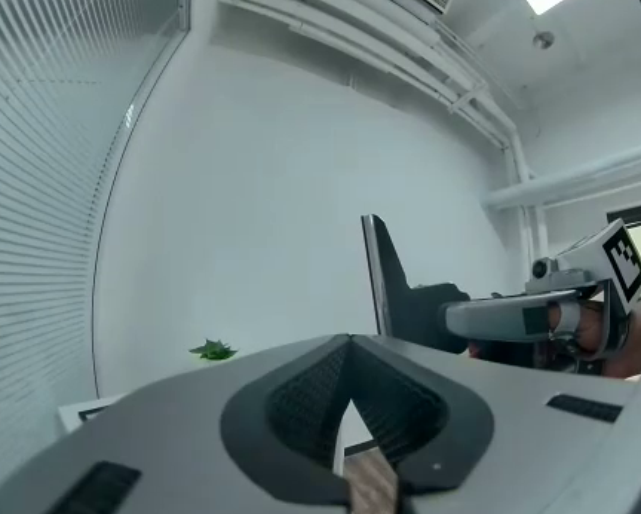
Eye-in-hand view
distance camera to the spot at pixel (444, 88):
144.8 centimeters
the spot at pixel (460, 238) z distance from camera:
191.5 centimeters
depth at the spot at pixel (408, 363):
7.5 centimeters
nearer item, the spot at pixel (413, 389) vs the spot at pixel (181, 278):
The spot at pixel (413, 389)
